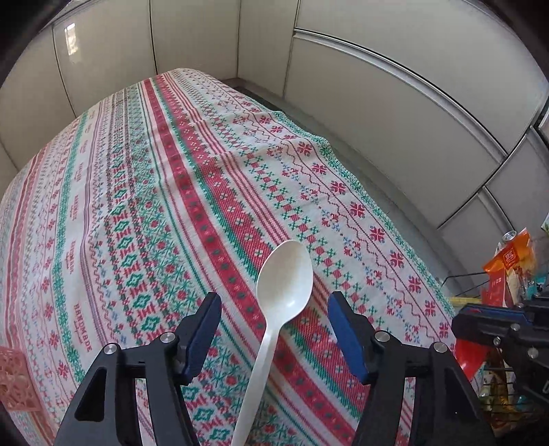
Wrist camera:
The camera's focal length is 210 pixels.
Of the white spoon at pixel x=274, y=308 and the tablecloth at pixel x=144, y=191, the camera is farther from the tablecloth.
Of the spot at pixel x=97, y=248 and the spot at pixel x=207, y=363, the more distant from the viewpoint is the spot at pixel x=97, y=248.
Comparing the spot at pixel x=257, y=130 and the spot at pixel x=338, y=258, the smaller distance from the camera belongs to the spot at pixel x=338, y=258.
Taking the spot at pixel x=359, y=393 as the reference, the spot at pixel x=366, y=286 is farther away by 0.04 m.
From the spot at pixel x=366, y=286 to the spot at pixel x=257, y=130 it is 0.21 m.
The camera depth at the spot at pixel x=257, y=345 is 0.13 m.
The estimated distance from the white spoon at pixel x=274, y=308 to the tablecloth at pixel x=144, y=191 is 0.15 m.
